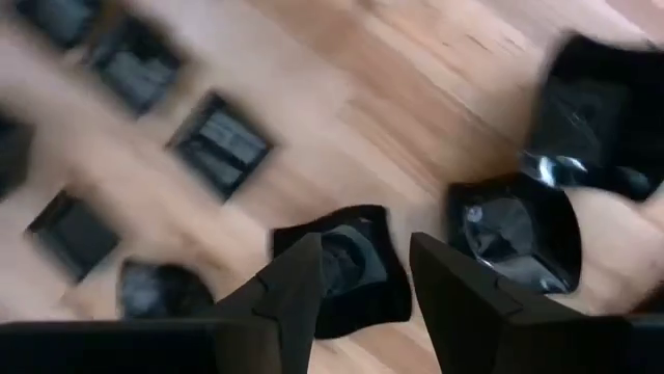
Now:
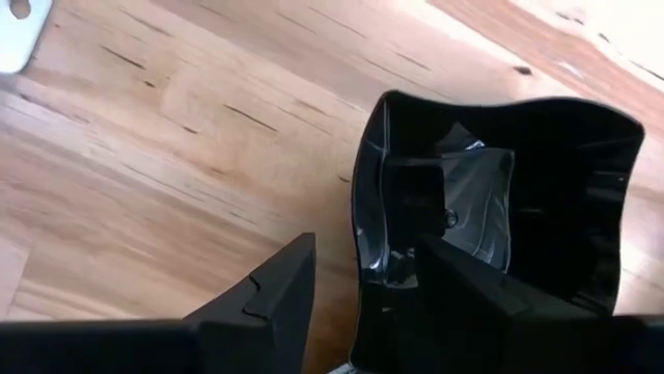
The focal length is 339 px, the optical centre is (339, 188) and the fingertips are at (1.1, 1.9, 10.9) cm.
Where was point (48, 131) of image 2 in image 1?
[386, 36]
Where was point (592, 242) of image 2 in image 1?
out of view
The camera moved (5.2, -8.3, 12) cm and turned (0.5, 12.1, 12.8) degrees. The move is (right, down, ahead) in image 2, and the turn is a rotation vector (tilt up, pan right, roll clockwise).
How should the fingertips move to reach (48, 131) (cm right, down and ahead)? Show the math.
In image 1: (386, 36)
Lens distortion: small
Corrected for the turn = (386, 36) rotated by (-0.5, -12.1, -12.8) degrees = (280, 40)
Shift in x = 280 - 48 = 232 px
Pixels from centre = 280 - 339 = -59 px
Depth = (focal length * move right - pixels from centre * move ahead) / shift = (339 * 5.2 - (-59) * 12) / 232 = (1762.8 - (-708)) / 232 = 2470.8 / 232 = 10.7 cm
Right of the camera ~ -9.4 cm
Down from the camera ~ -1.8 cm
From the fingertips = (right, down, depth) - fingertips = (-9.4, -1.8, 10.7) - (1.1, 1.9, 10.9) = (-10.5, -3.7, -0.2) cm
Between the fingers? no
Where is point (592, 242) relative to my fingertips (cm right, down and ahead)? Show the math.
In image 1: out of view, so can't triangulate
Depth by eye ~ 10.8 cm
Right of the camera = (x - centre x) * depth / focal length = (592 - 339) * 10.8 / 339 = 8.1 cm
Down from the camera = (y - centre y) * depth / focal length = (242 - 188) * 10.8 / 339 = 1.7 cm
From the fingertips = (right, down, depth) - fingertips = (8.1, 1.7, 10.8) - (1.1, 1.9, 10.9) = (7.0, -0.2, -0.1) cm
Between the fingers? no
